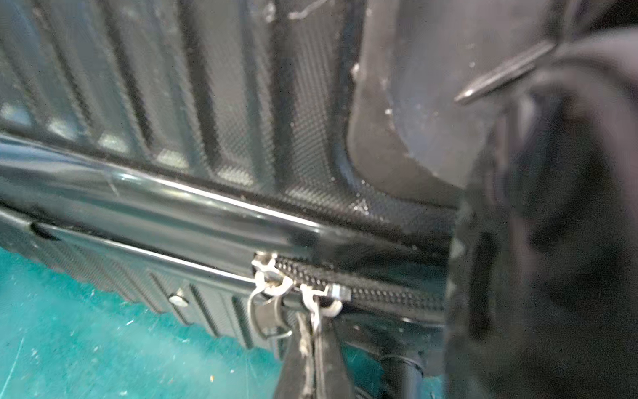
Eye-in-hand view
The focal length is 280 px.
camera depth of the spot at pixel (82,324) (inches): 7
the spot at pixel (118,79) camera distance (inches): 3
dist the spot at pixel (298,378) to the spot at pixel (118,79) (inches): 3
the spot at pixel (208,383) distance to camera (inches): 7
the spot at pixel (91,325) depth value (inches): 7
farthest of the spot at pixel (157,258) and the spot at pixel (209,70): spot at pixel (157,258)
